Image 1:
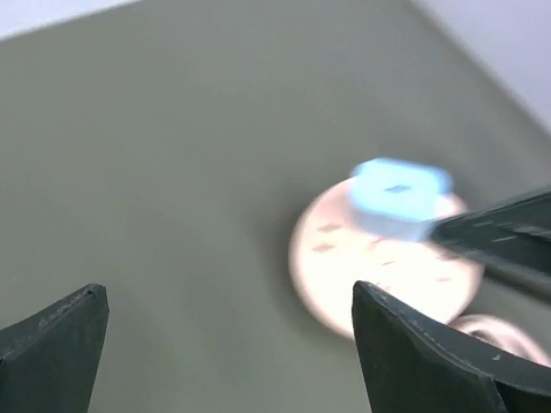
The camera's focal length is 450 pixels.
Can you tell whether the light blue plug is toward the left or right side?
right
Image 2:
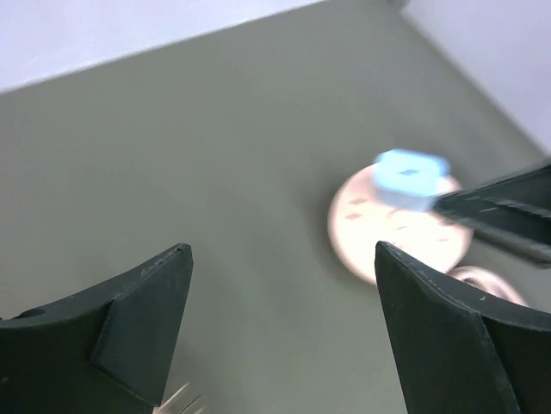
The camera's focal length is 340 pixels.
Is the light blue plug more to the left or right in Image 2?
right
